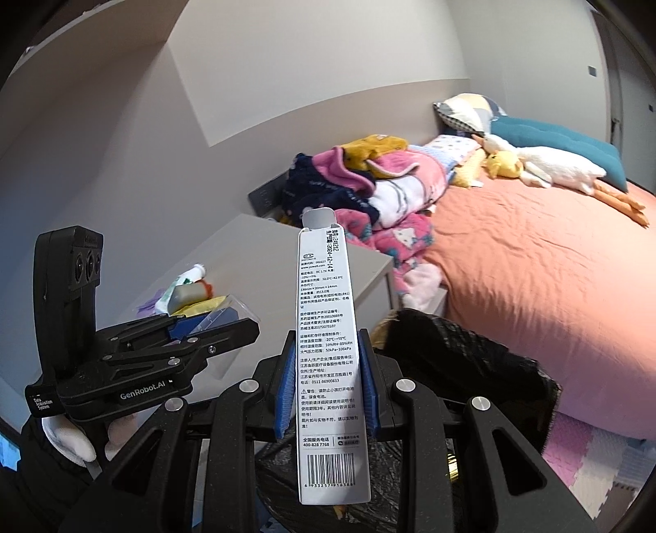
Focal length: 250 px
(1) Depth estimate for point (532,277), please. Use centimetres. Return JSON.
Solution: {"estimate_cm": 57.3}
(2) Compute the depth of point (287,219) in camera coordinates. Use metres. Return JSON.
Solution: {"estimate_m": 0.728}
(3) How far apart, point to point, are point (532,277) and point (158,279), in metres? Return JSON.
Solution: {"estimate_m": 1.067}
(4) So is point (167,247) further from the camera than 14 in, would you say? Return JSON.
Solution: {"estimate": true}
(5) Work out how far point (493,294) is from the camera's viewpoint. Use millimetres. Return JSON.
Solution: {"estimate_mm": 607}
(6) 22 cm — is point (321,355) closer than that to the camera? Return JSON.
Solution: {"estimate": true}
